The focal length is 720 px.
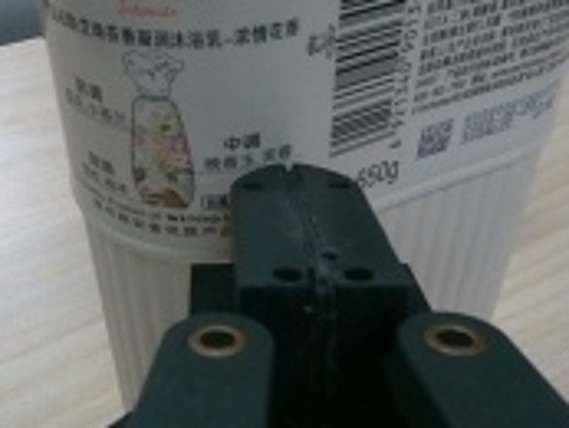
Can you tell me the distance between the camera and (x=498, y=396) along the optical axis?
66 mm

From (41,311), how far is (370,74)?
0.183 meters

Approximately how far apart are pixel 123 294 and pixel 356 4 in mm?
56

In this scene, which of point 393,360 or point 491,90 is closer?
point 393,360

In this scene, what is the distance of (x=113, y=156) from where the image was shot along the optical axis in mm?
107

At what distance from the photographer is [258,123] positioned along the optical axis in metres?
0.098

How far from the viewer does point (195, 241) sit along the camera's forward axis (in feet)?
0.313

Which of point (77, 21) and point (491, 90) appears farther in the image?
point (491, 90)

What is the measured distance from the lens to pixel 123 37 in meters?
0.095

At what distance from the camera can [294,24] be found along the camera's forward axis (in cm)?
9.7

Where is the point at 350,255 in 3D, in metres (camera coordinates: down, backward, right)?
(0.005, -0.083, 0.007)

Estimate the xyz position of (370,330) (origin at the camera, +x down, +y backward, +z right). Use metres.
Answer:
(0.013, -0.082, 0.009)

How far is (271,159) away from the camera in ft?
0.300

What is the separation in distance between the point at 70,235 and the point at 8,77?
14.2 centimetres

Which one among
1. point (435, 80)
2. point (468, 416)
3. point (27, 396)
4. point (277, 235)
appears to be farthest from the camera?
point (27, 396)

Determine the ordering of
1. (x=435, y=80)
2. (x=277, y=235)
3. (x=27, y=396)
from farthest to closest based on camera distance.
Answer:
(x=27, y=396), (x=435, y=80), (x=277, y=235)

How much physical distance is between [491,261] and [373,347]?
0.077 meters

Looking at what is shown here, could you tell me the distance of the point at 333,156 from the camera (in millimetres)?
95

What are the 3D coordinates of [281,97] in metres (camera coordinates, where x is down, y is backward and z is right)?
(-0.017, -0.105, -0.001)

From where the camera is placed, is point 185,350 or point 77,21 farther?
point 77,21

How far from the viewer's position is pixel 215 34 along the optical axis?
0.311 ft

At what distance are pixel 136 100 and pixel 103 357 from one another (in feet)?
0.512
